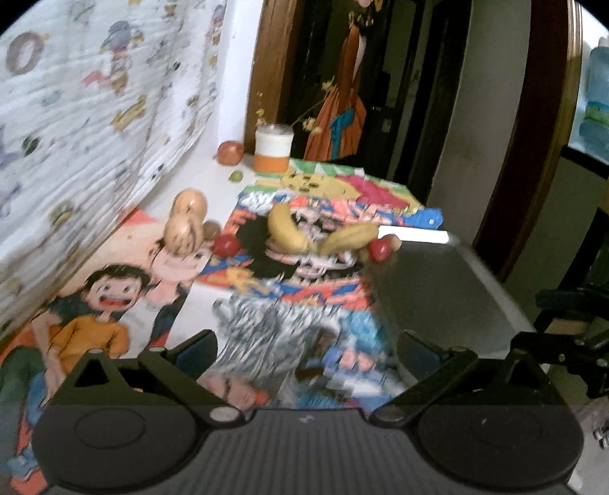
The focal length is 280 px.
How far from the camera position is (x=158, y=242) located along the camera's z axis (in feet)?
1.083

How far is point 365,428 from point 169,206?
1.472 ft

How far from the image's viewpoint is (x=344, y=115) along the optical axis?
114.5 centimetres

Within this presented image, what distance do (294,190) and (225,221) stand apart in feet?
0.645

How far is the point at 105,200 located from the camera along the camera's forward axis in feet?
0.815

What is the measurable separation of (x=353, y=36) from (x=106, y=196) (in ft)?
3.788

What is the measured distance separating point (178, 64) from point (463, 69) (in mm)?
1734

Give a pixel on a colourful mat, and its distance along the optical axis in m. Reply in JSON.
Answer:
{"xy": [265, 304], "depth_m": 0.272}

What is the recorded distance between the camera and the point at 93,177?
0.707 ft

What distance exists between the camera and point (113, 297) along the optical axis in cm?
23.4

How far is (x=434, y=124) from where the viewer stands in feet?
6.805

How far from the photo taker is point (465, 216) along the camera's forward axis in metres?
1.286

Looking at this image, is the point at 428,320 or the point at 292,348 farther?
the point at 428,320

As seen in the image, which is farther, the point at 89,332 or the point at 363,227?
the point at 363,227

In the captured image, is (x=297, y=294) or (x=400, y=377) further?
(x=297, y=294)

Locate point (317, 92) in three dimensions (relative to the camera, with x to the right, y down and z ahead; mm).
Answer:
(35, -615, 880)

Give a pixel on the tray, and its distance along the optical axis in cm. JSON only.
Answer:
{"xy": [415, 233], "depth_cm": 44.4}

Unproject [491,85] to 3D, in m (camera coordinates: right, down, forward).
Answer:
(0.930, -0.904, 0.988)

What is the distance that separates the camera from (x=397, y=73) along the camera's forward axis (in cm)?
202.9
